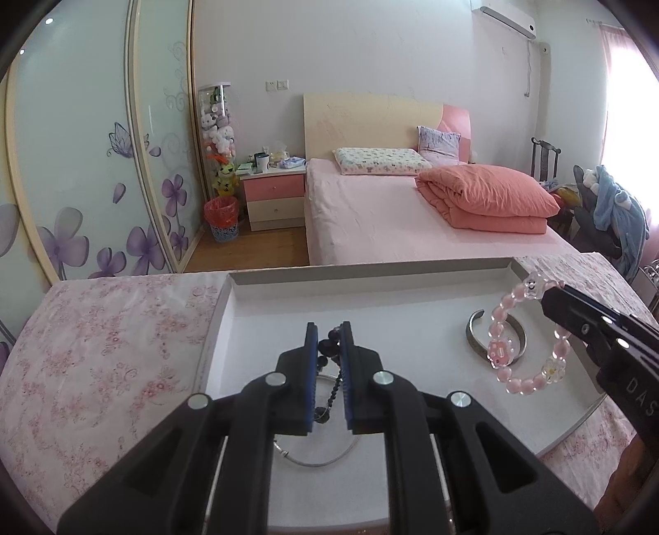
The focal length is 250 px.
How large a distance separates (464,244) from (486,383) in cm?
89.9

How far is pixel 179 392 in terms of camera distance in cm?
16.0

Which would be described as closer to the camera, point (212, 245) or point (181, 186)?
point (181, 186)

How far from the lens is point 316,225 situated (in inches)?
44.10

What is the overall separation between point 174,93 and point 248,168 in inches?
33.05

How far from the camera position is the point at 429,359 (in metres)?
0.19

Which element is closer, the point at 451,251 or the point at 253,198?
the point at 451,251

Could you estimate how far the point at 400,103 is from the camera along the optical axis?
1.67m

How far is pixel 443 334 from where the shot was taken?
8.18 inches

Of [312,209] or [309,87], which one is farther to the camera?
[309,87]

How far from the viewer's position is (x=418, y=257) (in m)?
0.85

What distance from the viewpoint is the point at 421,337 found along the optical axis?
0.21m

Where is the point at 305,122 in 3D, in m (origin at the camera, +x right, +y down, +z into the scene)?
(-0.173, -1.120, 1.697)

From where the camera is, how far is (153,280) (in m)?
0.28

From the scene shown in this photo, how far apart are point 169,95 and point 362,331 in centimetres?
185.0

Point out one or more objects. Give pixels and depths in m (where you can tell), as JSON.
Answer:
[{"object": "pink bed", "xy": [412, 222], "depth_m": 1.060}, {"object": "thin silver ring bangle", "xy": [317, 459]}, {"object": "black bead bracelet", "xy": [336, 380]}, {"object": "silver cuff bangle", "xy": [474, 333]}, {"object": "white tray", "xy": [263, 312], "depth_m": 0.232}]

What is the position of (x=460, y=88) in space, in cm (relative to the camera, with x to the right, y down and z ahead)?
(120.5, -164.3, 163.4)

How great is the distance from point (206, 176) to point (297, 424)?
2289 mm
